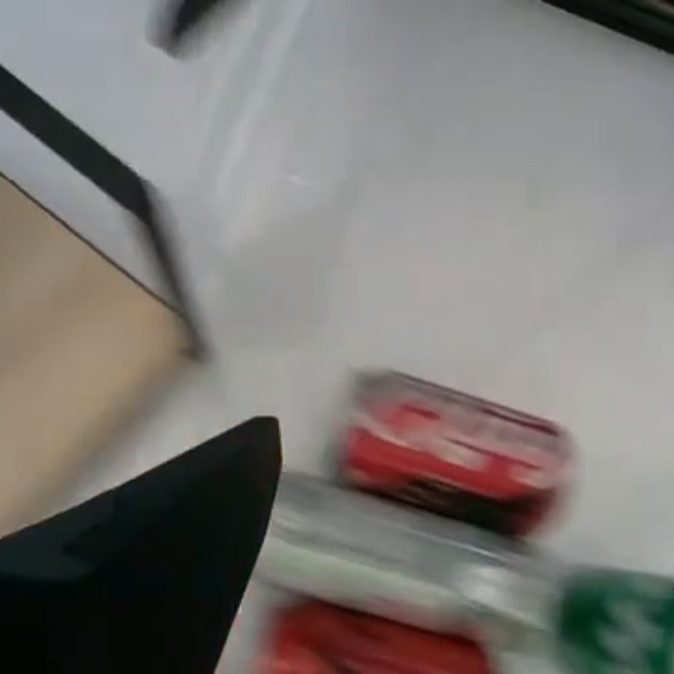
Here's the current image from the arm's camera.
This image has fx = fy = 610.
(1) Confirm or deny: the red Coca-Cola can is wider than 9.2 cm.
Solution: nope
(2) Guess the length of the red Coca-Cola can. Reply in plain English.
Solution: Approximately 11 cm.
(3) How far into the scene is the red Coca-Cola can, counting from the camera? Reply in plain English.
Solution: Its depth is about 30 cm.
